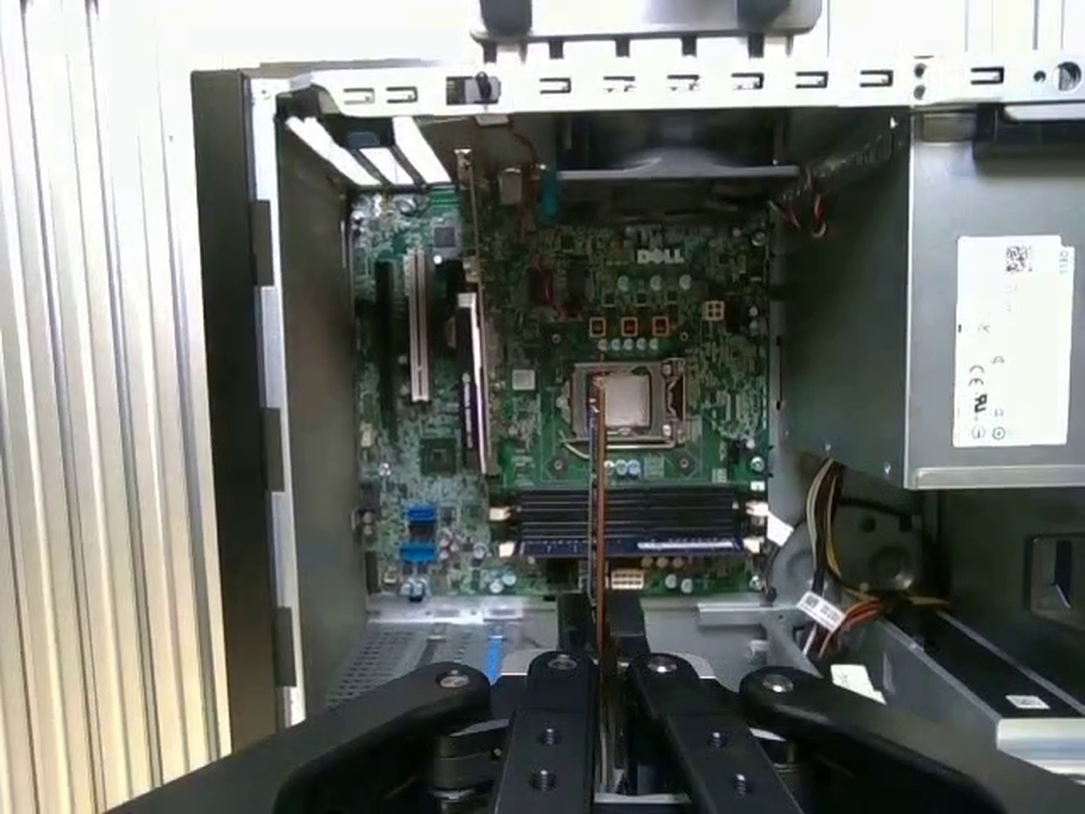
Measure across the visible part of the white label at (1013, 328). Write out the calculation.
Real size ≈ 7.9 cm
Endpoints: (1012, 446), (1015, 235)
Apparent size = √((1015 - 1012)² + (446 - 235)²) = 211 px
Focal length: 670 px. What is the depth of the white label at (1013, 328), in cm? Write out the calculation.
Distance = focal length × real size / apparent size = 670 × 7.9 / 211 = 25.1 cm
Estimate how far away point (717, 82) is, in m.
0.230
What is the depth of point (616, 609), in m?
0.158
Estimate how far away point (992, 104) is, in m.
0.231
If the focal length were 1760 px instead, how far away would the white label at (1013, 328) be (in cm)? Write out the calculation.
Distance = focal length × real size / apparent size = 1760 × 7.9 / 211 = 65.9 cm
